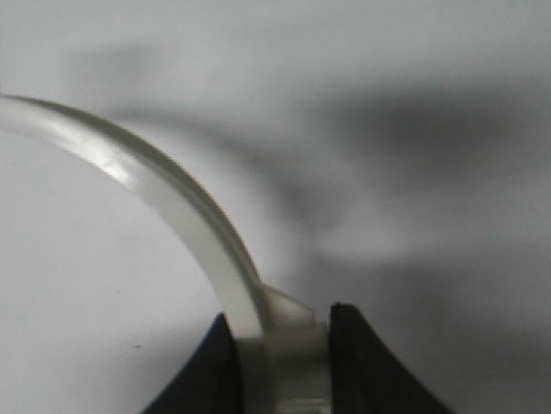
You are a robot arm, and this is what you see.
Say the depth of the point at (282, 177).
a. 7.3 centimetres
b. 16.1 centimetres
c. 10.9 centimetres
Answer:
b
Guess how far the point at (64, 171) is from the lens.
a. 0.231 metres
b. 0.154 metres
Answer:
b
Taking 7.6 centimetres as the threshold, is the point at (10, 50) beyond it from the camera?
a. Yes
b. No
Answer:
a
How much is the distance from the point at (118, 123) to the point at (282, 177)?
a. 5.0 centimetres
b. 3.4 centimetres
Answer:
a
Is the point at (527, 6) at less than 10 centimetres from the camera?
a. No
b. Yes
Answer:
a
